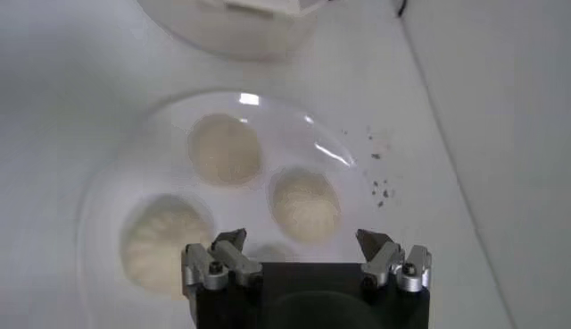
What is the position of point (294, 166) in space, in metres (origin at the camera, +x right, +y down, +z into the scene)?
(0.007, 0.001, 0.363)

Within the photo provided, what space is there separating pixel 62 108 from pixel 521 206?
56.6 cm

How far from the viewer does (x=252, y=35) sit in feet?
1.270

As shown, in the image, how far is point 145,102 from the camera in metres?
0.330

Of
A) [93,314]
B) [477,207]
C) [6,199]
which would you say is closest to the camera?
[93,314]

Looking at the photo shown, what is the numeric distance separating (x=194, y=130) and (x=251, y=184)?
88mm

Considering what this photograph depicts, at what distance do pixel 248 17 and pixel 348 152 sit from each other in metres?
0.210

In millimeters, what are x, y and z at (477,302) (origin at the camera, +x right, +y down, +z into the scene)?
(262, 189, 401)

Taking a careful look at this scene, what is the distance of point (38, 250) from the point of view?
10.44 inches

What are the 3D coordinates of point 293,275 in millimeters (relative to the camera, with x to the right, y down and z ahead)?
(3, 58, 153)

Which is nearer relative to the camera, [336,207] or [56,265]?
[56,265]

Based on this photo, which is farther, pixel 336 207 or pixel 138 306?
pixel 336 207

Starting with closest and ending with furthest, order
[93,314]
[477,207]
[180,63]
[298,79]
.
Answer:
[93,314] < [180,63] < [298,79] < [477,207]

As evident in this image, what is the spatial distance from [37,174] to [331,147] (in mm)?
319

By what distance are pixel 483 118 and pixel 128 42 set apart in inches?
19.42

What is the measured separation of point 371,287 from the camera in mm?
146

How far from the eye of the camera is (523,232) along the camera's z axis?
38.7cm

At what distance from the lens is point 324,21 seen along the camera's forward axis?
450 mm

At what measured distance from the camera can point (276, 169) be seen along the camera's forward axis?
354mm

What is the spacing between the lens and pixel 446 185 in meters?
0.437

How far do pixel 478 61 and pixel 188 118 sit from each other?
0.424 m

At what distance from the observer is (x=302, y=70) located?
41.1 centimetres

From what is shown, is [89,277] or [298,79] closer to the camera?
[89,277]
